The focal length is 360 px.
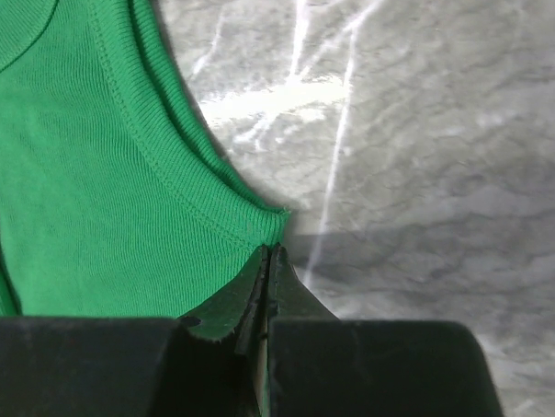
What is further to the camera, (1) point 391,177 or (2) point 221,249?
(2) point 221,249

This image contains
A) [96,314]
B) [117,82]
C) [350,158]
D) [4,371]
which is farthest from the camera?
[96,314]

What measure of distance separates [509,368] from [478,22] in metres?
0.121

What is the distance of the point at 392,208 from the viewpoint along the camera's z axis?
0.131 metres

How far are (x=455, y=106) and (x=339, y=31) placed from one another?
4.5cm

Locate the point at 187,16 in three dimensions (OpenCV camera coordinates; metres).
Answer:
(-0.035, -0.074, 0.140)

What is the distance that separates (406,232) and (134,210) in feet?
0.401

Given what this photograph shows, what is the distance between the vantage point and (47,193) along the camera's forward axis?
19.4 centimetres

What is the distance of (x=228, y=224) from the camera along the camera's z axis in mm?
153

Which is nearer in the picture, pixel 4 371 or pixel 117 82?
pixel 4 371

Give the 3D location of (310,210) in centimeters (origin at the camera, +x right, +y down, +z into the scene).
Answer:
(1.3, 0.1, 14.3)

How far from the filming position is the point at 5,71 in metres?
0.180

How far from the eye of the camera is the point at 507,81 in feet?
0.352

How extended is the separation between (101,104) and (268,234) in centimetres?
9.6

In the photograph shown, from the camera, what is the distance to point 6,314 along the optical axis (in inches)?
9.08

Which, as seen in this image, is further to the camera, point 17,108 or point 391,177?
point 17,108

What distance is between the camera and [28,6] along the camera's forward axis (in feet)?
0.537

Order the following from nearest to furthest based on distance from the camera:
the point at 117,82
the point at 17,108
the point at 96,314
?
the point at 117,82 → the point at 17,108 → the point at 96,314

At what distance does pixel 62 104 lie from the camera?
0.561ft

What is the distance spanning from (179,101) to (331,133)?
0.064m

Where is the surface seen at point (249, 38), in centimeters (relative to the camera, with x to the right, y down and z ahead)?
(-1.0, -6.3, 13.3)

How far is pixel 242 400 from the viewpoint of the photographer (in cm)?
6.7

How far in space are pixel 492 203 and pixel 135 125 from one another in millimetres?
143
